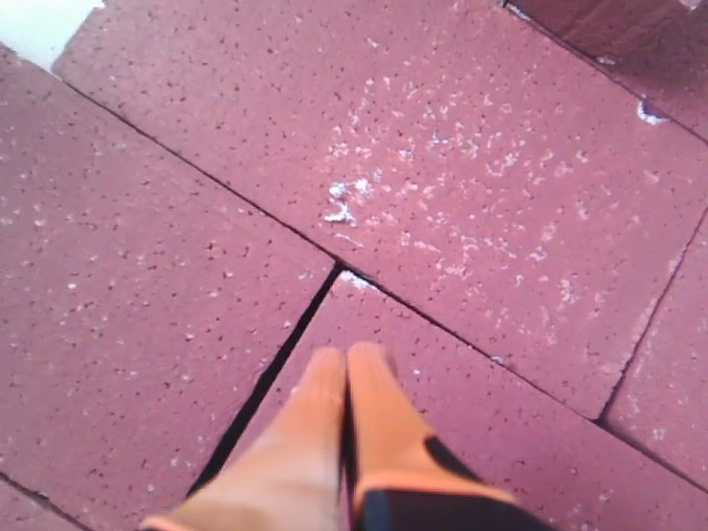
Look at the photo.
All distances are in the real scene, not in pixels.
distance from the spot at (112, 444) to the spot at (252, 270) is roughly 0.075 m
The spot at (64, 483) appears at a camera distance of 0.184 m.
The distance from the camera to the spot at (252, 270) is 0.197 m.
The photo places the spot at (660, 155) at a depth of 0.218 m.
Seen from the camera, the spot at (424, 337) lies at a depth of 0.200 m.
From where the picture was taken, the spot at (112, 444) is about 0.187 m away.
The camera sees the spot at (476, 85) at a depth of 0.213 m.
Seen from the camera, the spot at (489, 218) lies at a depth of 0.208 m.
